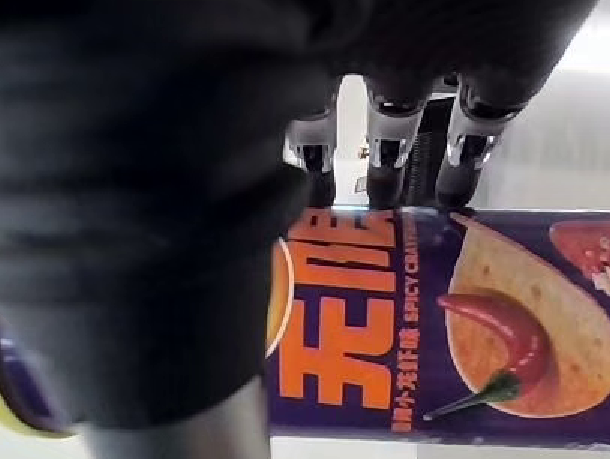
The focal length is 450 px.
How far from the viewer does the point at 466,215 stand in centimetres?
11.9

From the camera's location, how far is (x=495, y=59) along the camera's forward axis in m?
0.074

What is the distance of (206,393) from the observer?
61mm

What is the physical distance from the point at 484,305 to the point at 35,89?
0.092 metres

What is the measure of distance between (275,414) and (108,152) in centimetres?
7.9

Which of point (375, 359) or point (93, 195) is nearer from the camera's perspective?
point (93, 195)

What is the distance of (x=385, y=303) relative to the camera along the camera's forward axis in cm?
10.2

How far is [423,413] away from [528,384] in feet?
0.080

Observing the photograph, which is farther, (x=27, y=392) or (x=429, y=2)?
(x=27, y=392)

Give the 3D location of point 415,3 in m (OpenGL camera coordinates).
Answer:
(0.015, 0.029, -0.064)

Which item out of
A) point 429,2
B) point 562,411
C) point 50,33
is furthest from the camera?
point 562,411

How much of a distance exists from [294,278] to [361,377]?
2.8 cm

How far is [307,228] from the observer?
0.115 meters

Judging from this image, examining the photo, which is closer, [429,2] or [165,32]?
[165,32]

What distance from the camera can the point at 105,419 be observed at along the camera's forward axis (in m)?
0.060

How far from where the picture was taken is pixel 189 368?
0.059 m

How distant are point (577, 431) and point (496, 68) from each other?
8.4 cm

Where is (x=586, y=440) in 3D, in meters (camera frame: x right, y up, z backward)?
(0.068, -0.050, -0.102)

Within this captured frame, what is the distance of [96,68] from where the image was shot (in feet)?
0.141

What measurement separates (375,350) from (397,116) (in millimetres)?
63

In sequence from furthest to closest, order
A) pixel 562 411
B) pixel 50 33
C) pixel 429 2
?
pixel 562 411 → pixel 429 2 → pixel 50 33

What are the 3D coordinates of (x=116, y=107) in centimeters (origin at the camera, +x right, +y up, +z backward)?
(-1.8, 1.1, -4.5)

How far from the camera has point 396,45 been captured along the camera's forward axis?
2.78 inches
